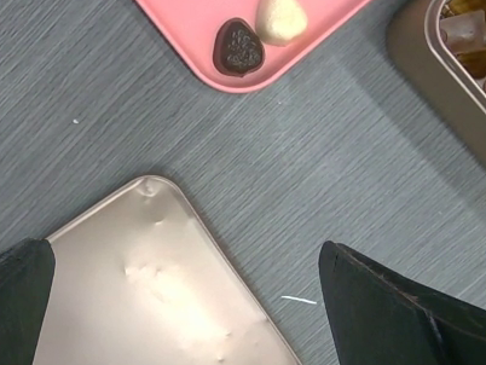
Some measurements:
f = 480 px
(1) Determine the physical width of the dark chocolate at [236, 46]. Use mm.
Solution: 28 millimetres
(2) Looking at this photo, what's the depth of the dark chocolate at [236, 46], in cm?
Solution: 27.2 centimetres
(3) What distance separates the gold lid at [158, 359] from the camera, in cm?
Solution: 32.5 centimetres
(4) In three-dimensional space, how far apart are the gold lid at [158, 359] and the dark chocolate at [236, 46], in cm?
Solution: 21.1 centimetres
